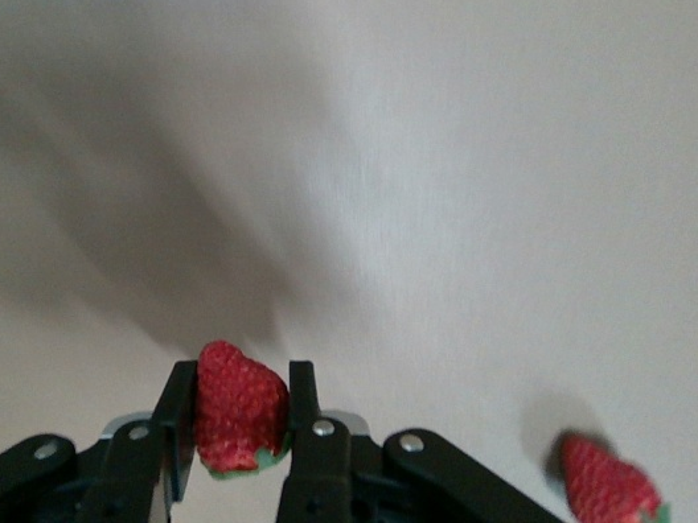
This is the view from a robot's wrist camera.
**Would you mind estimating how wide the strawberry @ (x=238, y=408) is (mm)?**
25 millimeters

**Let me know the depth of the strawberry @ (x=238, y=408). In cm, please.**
13 centimeters

